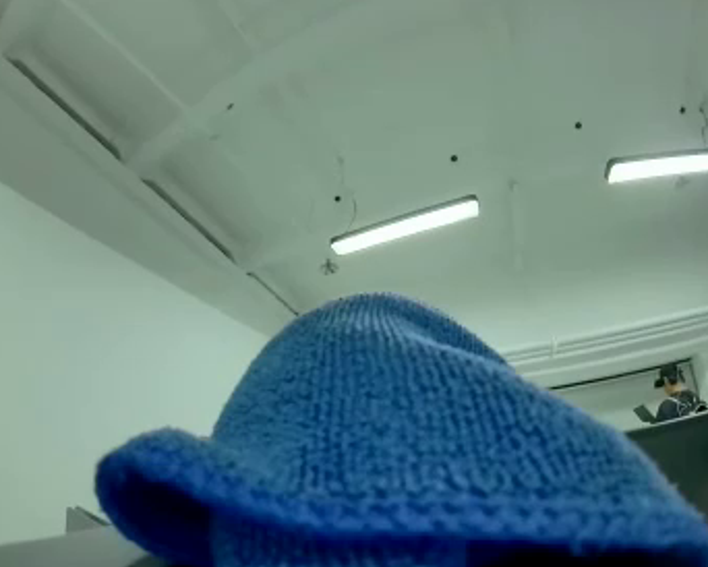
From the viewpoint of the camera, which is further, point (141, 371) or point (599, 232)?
point (599, 232)

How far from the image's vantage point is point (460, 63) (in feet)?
6.415

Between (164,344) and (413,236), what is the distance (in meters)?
2.490

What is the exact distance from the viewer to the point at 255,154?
253.1 centimetres

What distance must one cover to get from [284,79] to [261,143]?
0.574 metres

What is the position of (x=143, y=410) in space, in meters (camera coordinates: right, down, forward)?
(-1.362, 0.794, 1.657)

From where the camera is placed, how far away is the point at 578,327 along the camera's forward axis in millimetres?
2750

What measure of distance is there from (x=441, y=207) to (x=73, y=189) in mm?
2752

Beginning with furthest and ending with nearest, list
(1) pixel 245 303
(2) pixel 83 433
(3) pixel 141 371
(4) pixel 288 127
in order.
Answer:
(1) pixel 245 303 > (4) pixel 288 127 > (3) pixel 141 371 > (2) pixel 83 433

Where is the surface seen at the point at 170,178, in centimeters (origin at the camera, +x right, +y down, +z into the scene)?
(-170.4, -104.2, 267.7)

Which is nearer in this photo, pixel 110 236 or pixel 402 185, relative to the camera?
pixel 110 236

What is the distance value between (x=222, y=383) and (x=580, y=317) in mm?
3421

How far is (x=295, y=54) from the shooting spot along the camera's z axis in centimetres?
178.1

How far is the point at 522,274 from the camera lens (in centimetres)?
322.4

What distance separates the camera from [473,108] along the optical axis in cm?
223.3

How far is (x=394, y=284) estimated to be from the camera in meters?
3.773

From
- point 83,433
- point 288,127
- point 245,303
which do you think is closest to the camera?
point 83,433

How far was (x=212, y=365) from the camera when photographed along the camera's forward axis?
7.775 ft

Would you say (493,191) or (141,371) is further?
(493,191)

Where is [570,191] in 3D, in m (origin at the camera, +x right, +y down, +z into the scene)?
(1.994, -0.898, 2.639)

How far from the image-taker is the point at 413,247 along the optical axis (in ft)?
10.918

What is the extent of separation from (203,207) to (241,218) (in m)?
0.396

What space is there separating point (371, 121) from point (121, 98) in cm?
199.3
